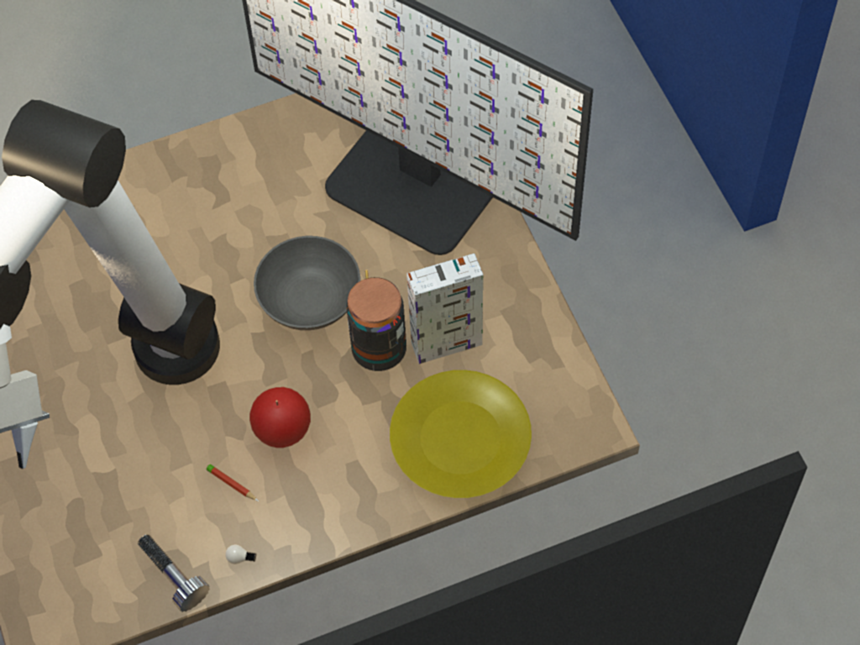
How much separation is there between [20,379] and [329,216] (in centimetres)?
65.4

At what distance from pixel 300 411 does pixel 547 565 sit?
2.125 feet

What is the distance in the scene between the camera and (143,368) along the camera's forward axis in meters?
2.388

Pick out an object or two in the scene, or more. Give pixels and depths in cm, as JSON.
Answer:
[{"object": "jar", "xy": [376, 324], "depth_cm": 229.3}, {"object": "pencil", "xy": [230, 482], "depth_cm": 231.9}]

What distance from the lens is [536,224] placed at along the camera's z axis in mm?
3553

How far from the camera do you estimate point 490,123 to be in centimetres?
229.3

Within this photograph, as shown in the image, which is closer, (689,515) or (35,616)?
(689,515)

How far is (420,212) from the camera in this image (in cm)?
252.0

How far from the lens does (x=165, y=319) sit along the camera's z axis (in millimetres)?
2278

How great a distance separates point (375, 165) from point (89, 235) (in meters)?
0.642

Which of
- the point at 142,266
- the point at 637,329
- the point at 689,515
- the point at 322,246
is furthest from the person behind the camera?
the point at 637,329

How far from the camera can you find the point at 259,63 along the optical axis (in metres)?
2.527

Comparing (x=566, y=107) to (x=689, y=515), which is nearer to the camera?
(x=689, y=515)

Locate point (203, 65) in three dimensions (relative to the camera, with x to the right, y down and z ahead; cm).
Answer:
(-48.6, -55.1, 376.9)

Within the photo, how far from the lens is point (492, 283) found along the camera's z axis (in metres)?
2.471

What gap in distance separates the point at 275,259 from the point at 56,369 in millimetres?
338

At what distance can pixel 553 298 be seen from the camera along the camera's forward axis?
2.457 m

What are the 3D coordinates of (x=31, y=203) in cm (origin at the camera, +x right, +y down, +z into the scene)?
(-42.7, -12.7, 188.1)
